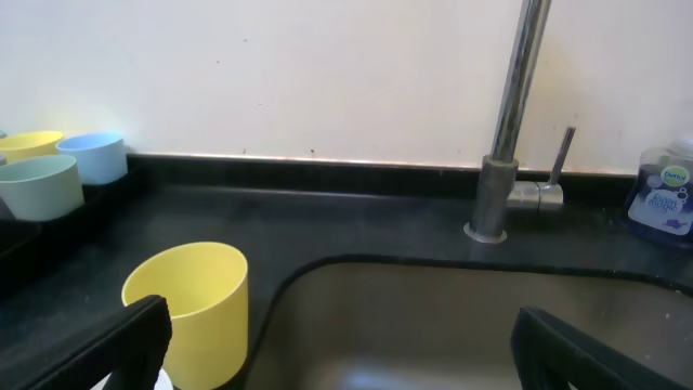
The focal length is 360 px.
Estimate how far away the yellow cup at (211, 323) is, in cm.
25.4
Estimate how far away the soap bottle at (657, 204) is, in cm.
43.4
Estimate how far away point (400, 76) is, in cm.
44.9
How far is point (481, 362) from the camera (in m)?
0.418
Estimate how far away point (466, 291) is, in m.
0.383
